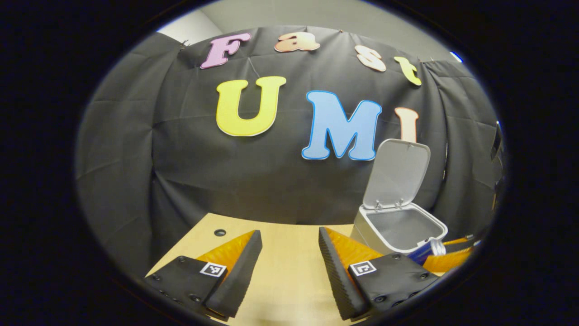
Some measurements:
<question>Does the surface at (299, 243) lie farther from the camera than the surface at (222, 257)? (Y/N)</question>
<answer>Y</answer>
<question>what is distance of the surface at (314, 160) to the camera
(Unit: centimetres) Answer in a sentence.</question>
<answer>From the viewpoint of this photo, the surface at (314, 160) is 60.1 centimetres away.</answer>
<question>Say the depth of the surface at (360, 113). (Unit: centimetres) Answer in a sentence.</question>
<answer>Measured from the camera, the surface at (360, 113) is 55.2 centimetres away.</answer>
<question>Give me the depth of the surface at (344, 140). (Unit: centimetres) Answer in a sentence.</question>
<answer>From the lens, the surface at (344, 140) is about 57.5 centimetres away.</answer>
<question>camera to the surface at (222, 228) distance pls
(Unit: centimetres) Answer in a sentence.</question>
<answer>The z-distance from the camera to the surface at (222, 228) is 60.4 centimetres.</answer>
